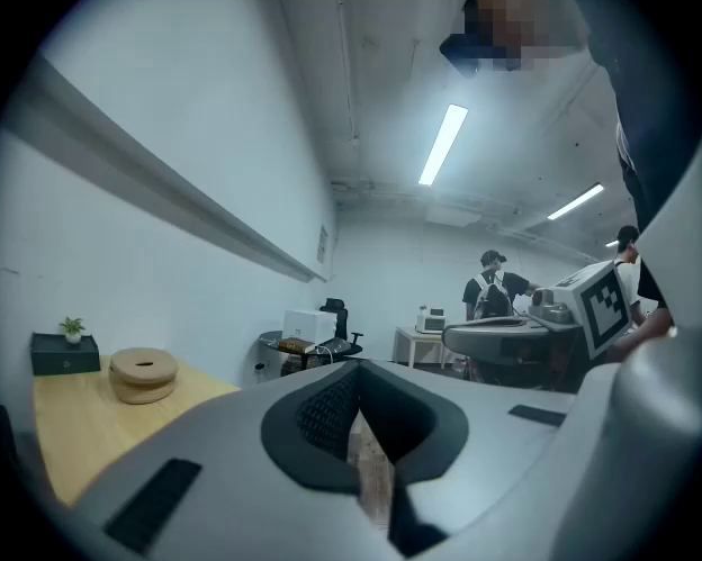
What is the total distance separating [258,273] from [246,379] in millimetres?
904

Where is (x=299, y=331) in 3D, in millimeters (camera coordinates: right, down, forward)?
(-391, 387, 1239)

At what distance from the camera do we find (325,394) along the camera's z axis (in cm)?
7.2

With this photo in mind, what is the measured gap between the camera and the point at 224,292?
3.178ft

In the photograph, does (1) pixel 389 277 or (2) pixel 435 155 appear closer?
(2) pixel 435 155

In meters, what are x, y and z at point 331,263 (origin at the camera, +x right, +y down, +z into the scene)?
(-0.372, -0.320, 3.179)

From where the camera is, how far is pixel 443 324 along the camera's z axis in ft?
7.016

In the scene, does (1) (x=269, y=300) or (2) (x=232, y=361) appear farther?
(1) (x=269, y=300)

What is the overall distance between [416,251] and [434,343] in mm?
1814

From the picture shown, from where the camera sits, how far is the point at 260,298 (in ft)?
4.539

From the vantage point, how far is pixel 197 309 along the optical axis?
0.760 metres

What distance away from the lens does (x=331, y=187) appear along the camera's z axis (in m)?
2.713

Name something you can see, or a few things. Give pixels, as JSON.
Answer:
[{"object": "wooden box", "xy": [143, 373]}]

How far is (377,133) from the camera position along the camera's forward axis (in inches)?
65.70

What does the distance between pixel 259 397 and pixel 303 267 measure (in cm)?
206.9

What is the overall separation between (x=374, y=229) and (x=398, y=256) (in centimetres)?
73.6

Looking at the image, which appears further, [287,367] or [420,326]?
[420,326]

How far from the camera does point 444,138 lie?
1342mm
